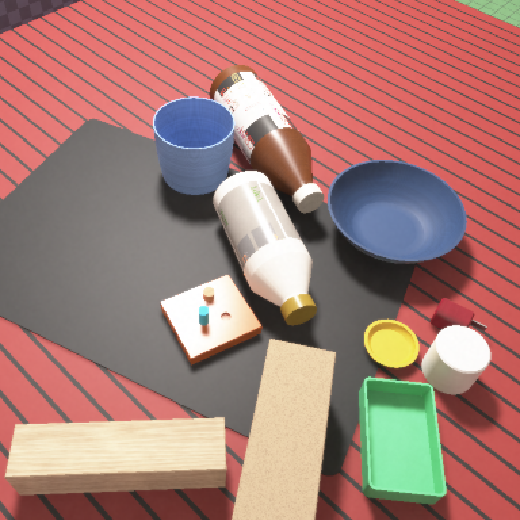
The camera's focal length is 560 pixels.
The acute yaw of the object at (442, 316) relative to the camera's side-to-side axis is 31 degrees.
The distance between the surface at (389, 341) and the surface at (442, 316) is 0.054m.
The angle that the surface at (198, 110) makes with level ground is 88 degrees.
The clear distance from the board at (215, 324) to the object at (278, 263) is 0.011m.
